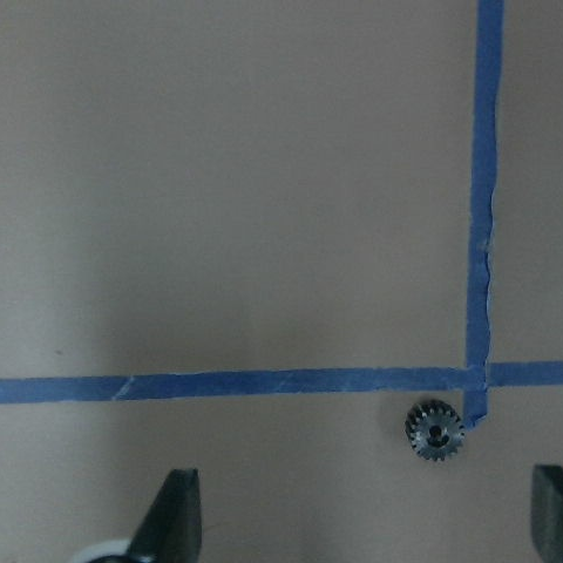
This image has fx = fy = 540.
Lining my fingers up with the bearing gear located at (435, 431) takes a sideways move of 1.3 inches to the right.
To be level with the bearing gear located at (435, 431), the gripper must still advance 2.2 inches.
